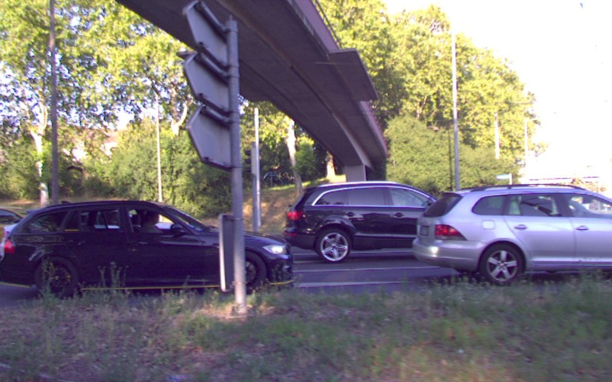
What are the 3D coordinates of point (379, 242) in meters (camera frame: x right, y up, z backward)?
(1.56, -1.06, -13.16)

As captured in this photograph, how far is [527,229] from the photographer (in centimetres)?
920

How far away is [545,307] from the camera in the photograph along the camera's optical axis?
6476 millimetres

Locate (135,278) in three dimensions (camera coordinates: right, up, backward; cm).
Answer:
(-248, -124, -886)

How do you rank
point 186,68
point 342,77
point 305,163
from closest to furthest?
point 186,68 → point 342,77 → point 305,163

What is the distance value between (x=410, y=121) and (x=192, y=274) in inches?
1776

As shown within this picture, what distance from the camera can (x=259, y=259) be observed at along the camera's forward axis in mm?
9005

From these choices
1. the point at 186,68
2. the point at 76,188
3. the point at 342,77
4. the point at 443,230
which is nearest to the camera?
the point at 186,68

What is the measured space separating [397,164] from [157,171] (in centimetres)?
1857

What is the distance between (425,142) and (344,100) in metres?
21.9

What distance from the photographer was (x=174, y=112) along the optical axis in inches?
1863

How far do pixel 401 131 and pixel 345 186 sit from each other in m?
37.5

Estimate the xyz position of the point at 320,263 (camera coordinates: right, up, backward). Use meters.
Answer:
(0.33, -1.56, -13.54)

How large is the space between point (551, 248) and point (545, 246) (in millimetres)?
96

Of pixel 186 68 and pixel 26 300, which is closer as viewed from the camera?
pixel 186 68

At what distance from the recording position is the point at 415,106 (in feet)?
177

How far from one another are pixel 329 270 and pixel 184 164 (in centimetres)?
3446

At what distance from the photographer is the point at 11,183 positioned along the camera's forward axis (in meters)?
48.7

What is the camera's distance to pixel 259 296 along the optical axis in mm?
8952

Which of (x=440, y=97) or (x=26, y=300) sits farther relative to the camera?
(x=440, y=97)

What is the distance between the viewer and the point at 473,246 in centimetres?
913

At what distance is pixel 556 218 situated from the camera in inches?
365

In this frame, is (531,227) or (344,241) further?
(344,241)
